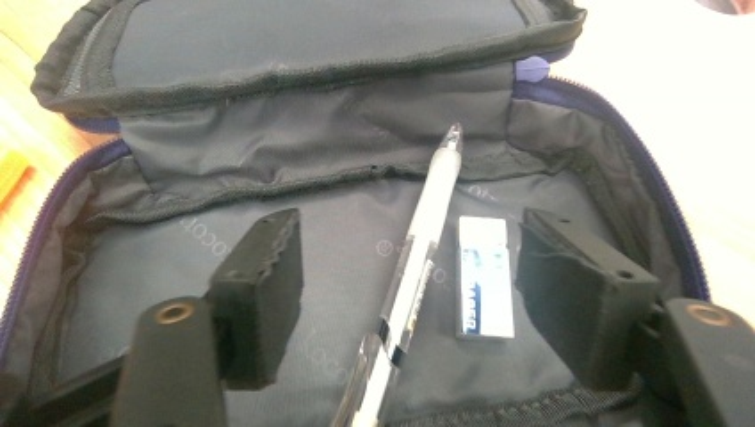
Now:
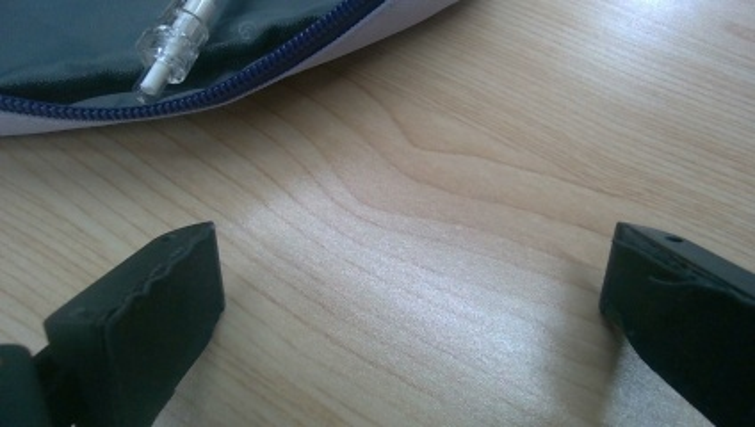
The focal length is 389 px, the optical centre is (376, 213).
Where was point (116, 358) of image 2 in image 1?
on the gripper
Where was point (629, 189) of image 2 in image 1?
out of view
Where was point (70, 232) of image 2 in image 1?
out of view
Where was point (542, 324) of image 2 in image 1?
out of view
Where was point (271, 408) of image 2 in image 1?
out of view
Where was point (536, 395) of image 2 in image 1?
out of view
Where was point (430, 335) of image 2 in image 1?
out of view
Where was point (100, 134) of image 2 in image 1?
out of view
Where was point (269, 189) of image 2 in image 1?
out of view
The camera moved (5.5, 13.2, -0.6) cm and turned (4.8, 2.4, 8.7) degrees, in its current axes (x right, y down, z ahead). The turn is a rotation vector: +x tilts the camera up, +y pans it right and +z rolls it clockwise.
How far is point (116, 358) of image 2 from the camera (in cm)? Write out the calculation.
Match in image 1: it moves with the camera, so can't triangulate
Depth by eye: about 5.0 cm
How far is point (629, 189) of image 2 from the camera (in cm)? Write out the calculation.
Match in image 1: out of view, so can't triangulate
Depth by eye: about 11.0 cm
